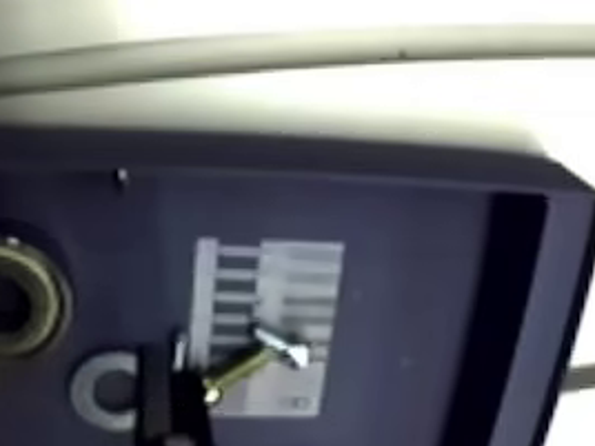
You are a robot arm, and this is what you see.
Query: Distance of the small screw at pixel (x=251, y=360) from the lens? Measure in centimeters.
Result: Approx. 21.0 cm.
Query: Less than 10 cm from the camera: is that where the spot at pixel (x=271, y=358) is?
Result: No.
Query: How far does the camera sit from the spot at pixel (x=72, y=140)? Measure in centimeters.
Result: Approx. 17.9 cm.
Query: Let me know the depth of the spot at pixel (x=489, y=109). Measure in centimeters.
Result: Approx. 20.9 cm.
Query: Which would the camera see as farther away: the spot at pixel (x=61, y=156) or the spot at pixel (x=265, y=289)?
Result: The spot at pixel (x=265, y=289).
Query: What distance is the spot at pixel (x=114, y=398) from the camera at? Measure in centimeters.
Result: Approx. 21.0 cm.
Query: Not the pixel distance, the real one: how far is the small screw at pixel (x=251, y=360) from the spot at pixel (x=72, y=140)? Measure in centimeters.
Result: Approx. 7.1 cm.
